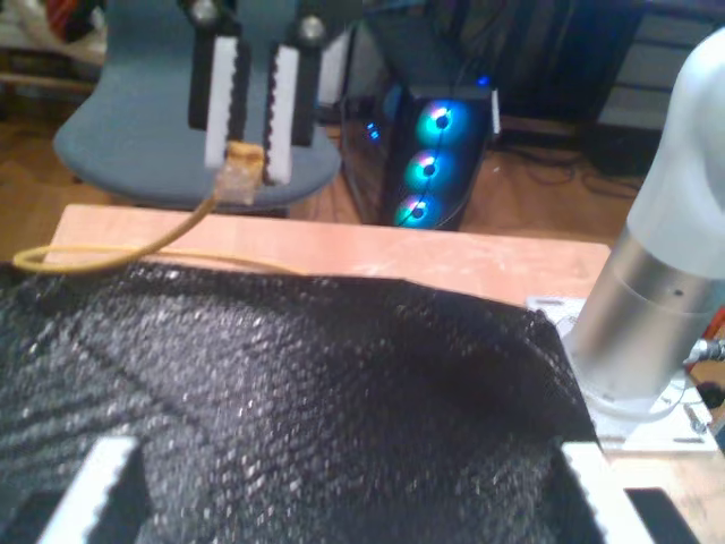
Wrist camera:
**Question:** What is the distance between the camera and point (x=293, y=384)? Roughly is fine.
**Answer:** around 47 centimetres

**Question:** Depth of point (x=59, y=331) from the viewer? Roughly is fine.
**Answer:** around 48 centimetres

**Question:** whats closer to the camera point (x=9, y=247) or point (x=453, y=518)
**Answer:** point (x=453, y=518)

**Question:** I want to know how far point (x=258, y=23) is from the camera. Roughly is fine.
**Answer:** around 146 centimetres

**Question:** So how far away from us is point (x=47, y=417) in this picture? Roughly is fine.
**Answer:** around 43 centimetres

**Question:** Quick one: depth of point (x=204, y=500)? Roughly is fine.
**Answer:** around 40 centimetres

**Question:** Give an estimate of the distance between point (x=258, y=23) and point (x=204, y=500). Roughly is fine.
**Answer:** around 125 centimetres

